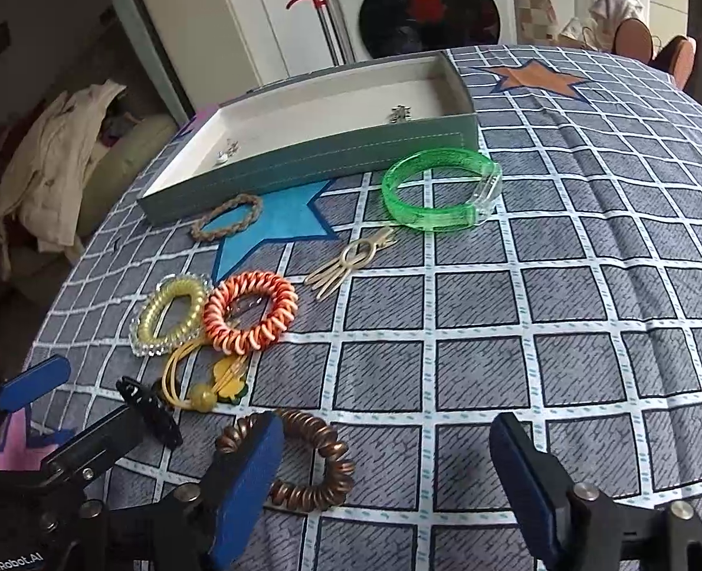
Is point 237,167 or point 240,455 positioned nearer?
point 240,455

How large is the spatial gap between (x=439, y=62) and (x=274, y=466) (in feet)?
1.370

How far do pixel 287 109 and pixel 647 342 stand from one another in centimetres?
42.7

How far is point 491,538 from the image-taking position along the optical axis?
9.5 centimetres

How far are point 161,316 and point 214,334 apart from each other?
7.8cm

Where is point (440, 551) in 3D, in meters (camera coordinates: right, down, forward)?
(0.029, 0.090, 0.097)

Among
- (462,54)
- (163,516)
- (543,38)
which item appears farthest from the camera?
(543,38)

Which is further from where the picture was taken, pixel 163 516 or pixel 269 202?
pixel 269 202

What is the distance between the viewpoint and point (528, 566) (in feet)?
0.274

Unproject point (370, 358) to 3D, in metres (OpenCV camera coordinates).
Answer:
(0.008, 0.032, 0.156)

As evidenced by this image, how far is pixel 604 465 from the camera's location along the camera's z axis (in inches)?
3.80

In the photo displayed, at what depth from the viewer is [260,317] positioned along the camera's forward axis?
192mm

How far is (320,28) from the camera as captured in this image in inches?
42.95

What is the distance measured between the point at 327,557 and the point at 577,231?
0.651ft

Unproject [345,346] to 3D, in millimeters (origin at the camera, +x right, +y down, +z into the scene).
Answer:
(-3, 28, 165)

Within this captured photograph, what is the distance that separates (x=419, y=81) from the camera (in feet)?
1.213

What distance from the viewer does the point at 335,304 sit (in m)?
0.181

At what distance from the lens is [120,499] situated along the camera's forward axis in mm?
139

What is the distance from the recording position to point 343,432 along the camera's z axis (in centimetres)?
13.7

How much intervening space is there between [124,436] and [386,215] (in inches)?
7.17

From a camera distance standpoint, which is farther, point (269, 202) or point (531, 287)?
point (269, 202)

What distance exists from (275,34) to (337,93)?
106.0 cm

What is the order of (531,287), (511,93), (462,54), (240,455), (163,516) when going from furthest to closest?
(462,54) → (511,93) → (531,287) → (240,455) → (163,516)
